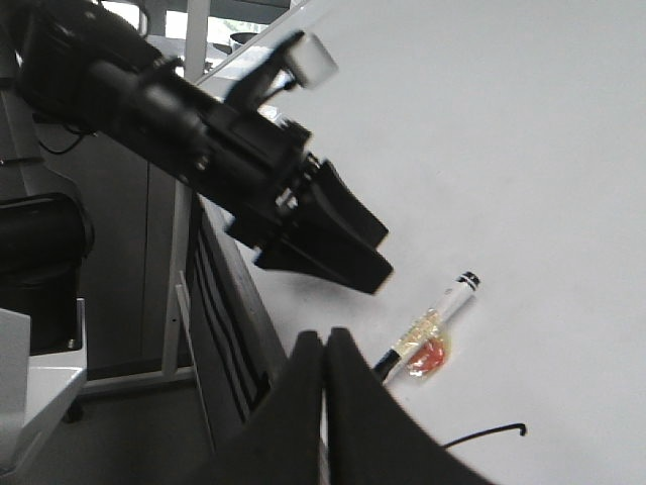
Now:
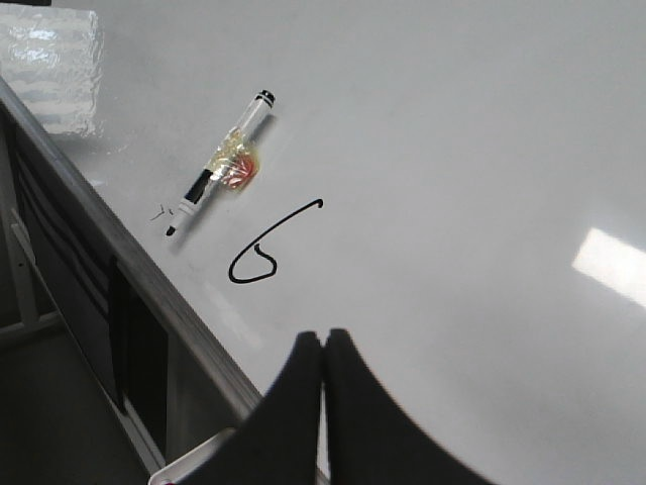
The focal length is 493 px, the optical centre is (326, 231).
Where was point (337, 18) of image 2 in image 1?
[559, 200]
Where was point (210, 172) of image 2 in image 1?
[397, 354]
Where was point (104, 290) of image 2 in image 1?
[250, 400]
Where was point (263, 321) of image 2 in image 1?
out of view
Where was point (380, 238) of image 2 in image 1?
out of view
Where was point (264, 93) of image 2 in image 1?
[469, 276]
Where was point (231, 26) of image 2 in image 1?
[433, 182]
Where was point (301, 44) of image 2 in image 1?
[511, 221]
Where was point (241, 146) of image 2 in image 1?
[435, 330]
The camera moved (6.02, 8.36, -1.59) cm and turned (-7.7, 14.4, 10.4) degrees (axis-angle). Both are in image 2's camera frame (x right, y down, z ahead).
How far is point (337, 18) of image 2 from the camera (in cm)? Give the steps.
Same point in image 1: (559, 200)
Lens distortion: small
Without the rotation = (559, 200) rotated by (7.7, -14.4, -10.4) degrees = (410, 109)
Disparity in y = 109 − 18 = 91 px
Pixels from centre = 109 − 231 = -122 px
Depth = (focal length × move down − pixels from centre × move ahead) ÷ disparity = (493 × 8.36 − (-122) × (-1.59)) ÷ 91 = (4121.48 − 193.98) ÷ 91 = 3927.5 ÷ 91 = 43.2 cm
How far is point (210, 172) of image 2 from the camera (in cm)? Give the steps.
Same point in image 1: (397, 354)
Lens distortion: small
Without the rotation = (397, 354) rotated by (7.7, -14.4, -10.4) degrees = (287, 282)
Disparity in y = 282 − 172 = 110 px
Pixels from centre = 282 − 231 = 51 px
Depth = (focal length × move down − pixels from centre × move ahead) ÷ disparity = (493 × 8.36 − 51 × (-1.59)) ÷ 110 = (4121.48 − (-81.09)) ÷ 110 = 4202.57 ÷ 110 = 38.2 cm
